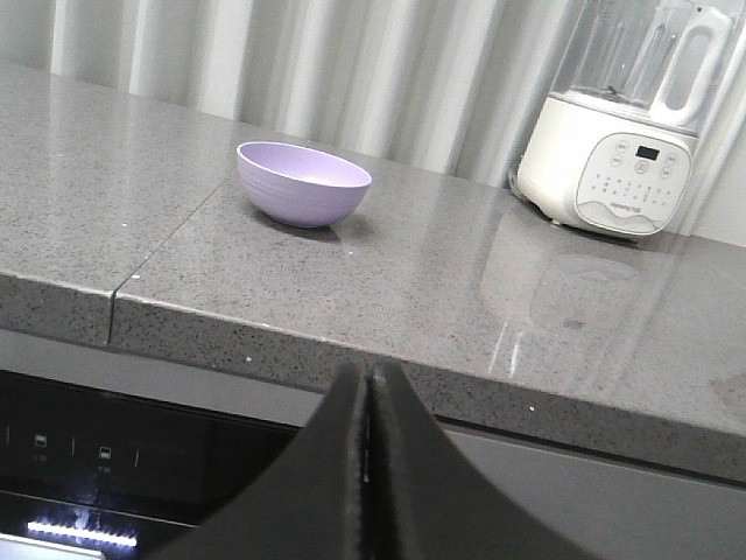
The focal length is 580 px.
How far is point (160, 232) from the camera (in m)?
0.486
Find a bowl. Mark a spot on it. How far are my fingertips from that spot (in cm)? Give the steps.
Where the fingertips would meet: pixel (373, 409), depth ≈ 12.0 cm
Bowl: pixel (304, 187), depth ≈ 52.3 cm
Forward = object depth − fingertip depth = 52.3 − 12.0 = 40.3 cm
Right of the fingertips ≈ -6.2 cm
Down from the fingertips ≈ -10.0 cm
Total distance = √(forward² + right² + down²) = √(40.3² + (-6.2)² + (-10.0)²) = 42.0 cm
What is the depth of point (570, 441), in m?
0.430
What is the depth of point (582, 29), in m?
0.910
